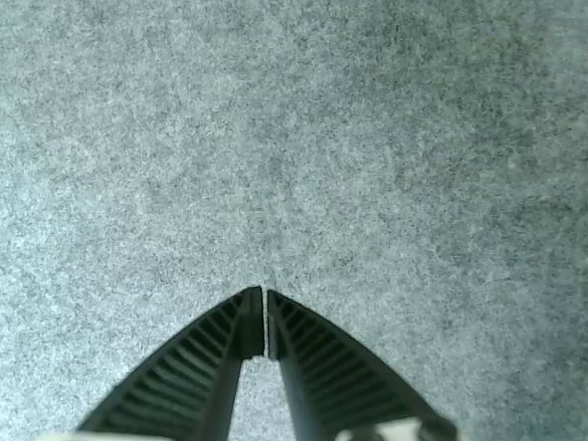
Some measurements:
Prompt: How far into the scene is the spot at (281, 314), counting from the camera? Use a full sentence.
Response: Along the camera's viewing axis, the spot at (281, 314) is 123 millimetres out.

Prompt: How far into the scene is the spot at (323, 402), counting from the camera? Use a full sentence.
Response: Along the camera's viewing axis, the spot at (323, 402) is 89 millimetres out.

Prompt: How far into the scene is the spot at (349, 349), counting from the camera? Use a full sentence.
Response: Along the camera's viewing axis, the spot at (349, 349) is 105 millimetres out.

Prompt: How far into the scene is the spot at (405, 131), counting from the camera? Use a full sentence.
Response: Along the camera's viewing axis, the spot at (405, 131) is 234 millimetres out.

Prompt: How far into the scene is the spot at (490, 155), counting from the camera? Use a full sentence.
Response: Along the camera's viewing axis, the spot at (490, 155) is 231 millimetres out.

